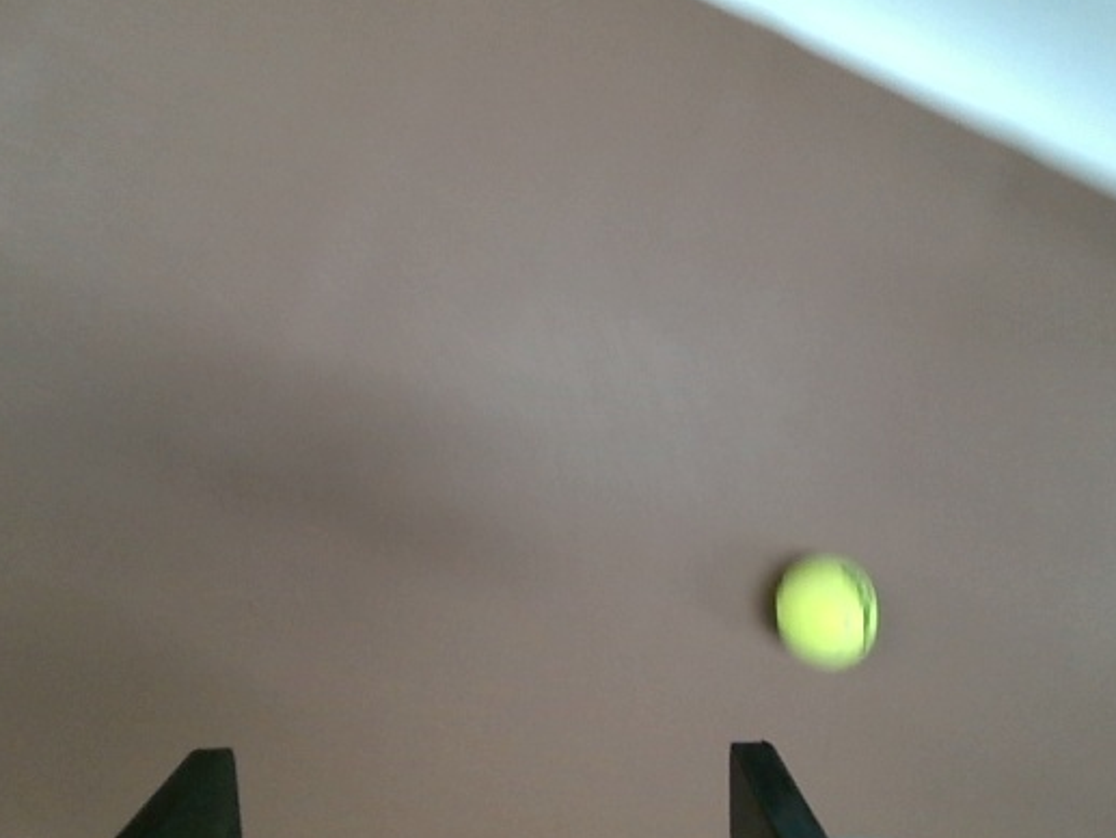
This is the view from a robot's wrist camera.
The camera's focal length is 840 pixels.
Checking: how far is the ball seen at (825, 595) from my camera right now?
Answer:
54.9 centimeters
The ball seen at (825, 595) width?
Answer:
6.5 centimeters
